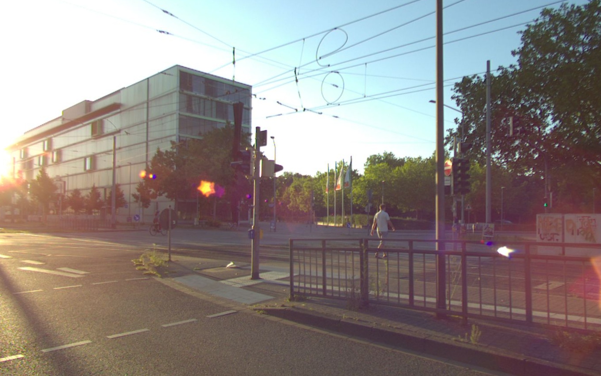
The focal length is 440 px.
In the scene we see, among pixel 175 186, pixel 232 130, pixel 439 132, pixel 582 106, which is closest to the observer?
pixel 439 132

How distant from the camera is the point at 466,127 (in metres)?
36.3

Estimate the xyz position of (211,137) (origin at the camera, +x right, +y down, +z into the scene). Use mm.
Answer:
(-14528, -7981, 73128)

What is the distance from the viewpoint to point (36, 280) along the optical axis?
9535 mm

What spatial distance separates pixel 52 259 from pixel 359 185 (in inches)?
2686

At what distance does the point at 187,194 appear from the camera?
64.9 m

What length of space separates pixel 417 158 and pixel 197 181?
139 ft

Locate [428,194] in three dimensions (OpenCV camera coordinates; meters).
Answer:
(22.47, 1.02, 76.92)

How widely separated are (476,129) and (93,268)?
1272 inches

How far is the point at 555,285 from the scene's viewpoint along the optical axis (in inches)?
318

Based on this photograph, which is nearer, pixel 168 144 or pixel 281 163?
pixel 281 163

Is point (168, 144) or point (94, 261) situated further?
point (168, 144)

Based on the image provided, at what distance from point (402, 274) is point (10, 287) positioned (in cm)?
782

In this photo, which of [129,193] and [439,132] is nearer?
[439,132]

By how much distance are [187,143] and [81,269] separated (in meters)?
60.8

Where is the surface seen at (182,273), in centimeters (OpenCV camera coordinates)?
(-277, 195, 1046)

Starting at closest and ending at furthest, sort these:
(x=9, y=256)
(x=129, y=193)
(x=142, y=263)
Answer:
(x=142, y=263)
(x=9, y=256)
(x=129, y=193)

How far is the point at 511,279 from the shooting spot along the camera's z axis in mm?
8881

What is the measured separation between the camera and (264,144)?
9710mm

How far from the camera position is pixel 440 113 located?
18.0 feet

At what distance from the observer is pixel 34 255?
611 inches

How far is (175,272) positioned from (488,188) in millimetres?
24052

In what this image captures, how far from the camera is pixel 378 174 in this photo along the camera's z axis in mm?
77426
